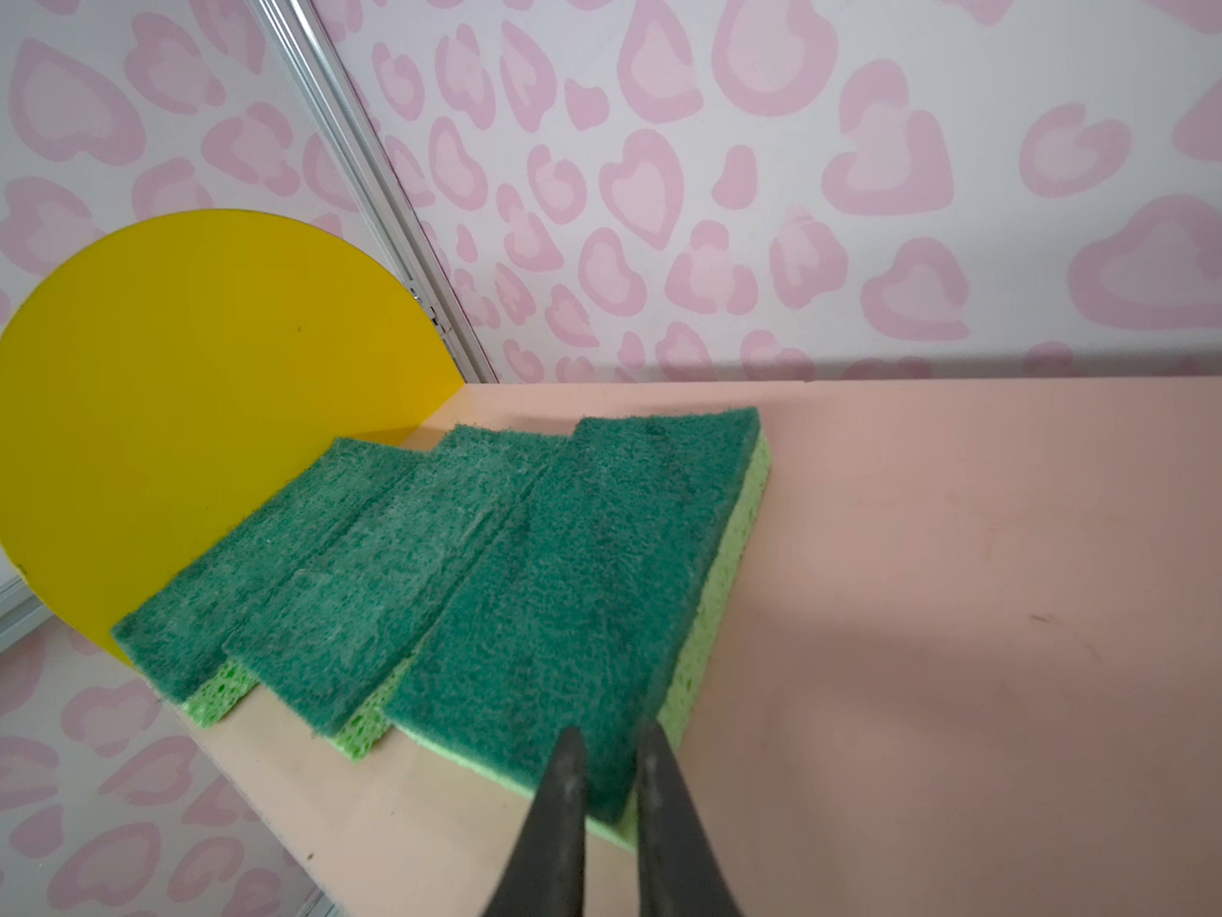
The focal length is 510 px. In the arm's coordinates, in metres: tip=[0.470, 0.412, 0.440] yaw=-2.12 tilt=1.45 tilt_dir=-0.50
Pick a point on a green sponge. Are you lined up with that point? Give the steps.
Green sponge: pixel (575, 632)
Going straight down, the gripper lands at: (613, 770)
Gap right in the image: about -0.008 m
Gap up in the image: about 0.030 m
Image right, in the arm's axes = (cos(yaw), sin(yaw)) = (cos(-2.12), sin(-2.12)) = (-0.522, -0.853)
Image up, in the arm's axes = (-sin(yaw), cos(yaw)) = (0.853, -0.522)
Move = gap right * image right + gap up * image up = -0.008 * (-0.522, -0.853) + 0.030 * (0.853, -0.522) = (0.030, -0.009) m
New position = tip + move = (0.470, 0.412) + (0.030, -0.009) = (0.500, 0.403) m
Length of the move = sqrt(0.030^2 + (-0.009)^2) = 0.031 m
Lined up (within 0.02 m)? 0.031 >= 0.02, so no
